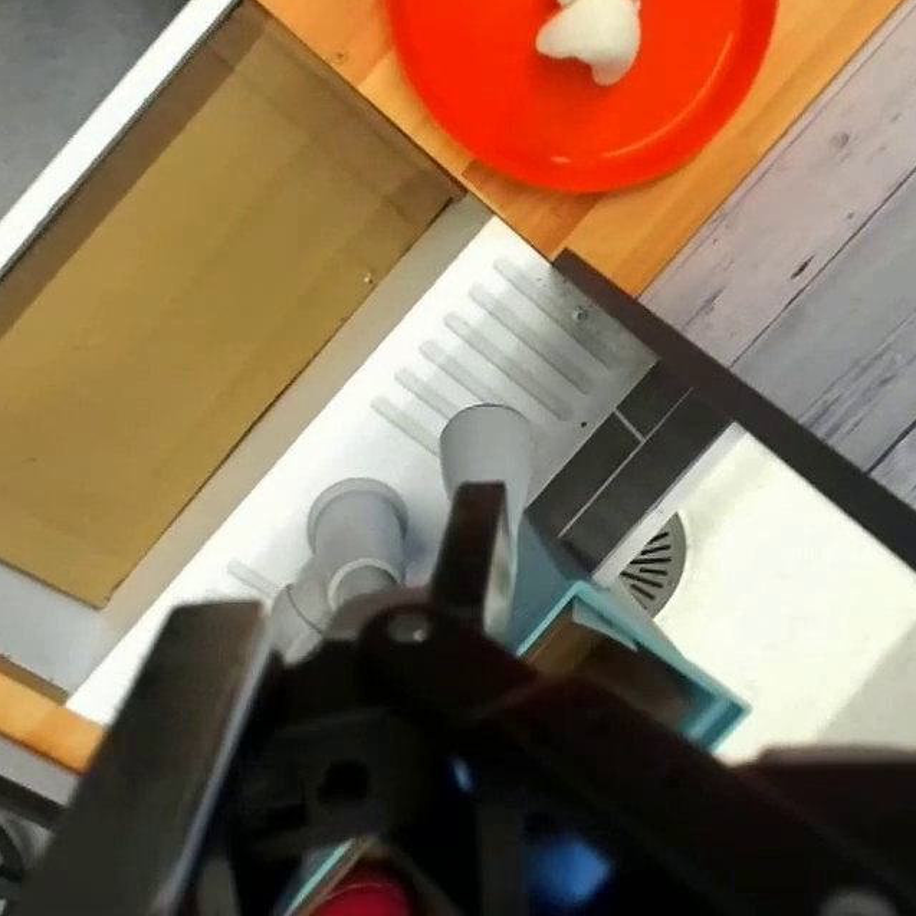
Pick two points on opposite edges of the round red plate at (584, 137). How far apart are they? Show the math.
Real size ≈ 16.6 cm
Edge pixels: (394, 36), (770, 36)
Apparent size = 770 - 394 = 376 px
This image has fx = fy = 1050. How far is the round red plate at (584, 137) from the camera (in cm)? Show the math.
Depth = focal length × real size / apparent size = 1050 × 16.6 / 376 = 46.4 cm
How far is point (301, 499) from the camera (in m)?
0.509
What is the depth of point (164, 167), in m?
0.525
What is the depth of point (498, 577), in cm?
13.1
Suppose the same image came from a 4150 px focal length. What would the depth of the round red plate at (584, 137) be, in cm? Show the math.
Depth = focal length × real size / apparent size = 4150 × 16.6 / 376 = 183.2 cm
